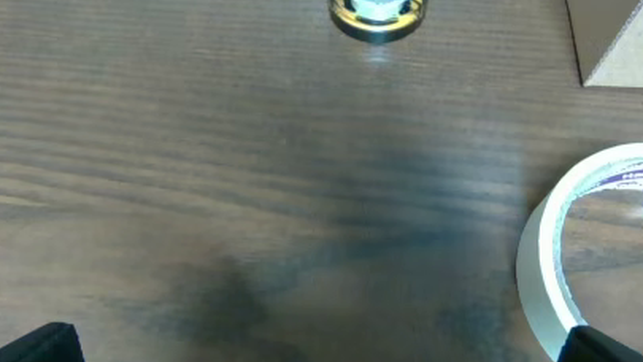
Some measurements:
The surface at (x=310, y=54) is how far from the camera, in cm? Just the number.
23.3
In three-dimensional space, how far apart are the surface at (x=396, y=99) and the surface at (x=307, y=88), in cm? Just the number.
3.9
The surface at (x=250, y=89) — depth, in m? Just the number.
0.226
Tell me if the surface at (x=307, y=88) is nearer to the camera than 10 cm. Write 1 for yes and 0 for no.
0
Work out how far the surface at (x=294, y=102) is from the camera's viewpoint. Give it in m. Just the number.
0.222
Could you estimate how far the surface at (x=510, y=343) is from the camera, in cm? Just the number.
17.8
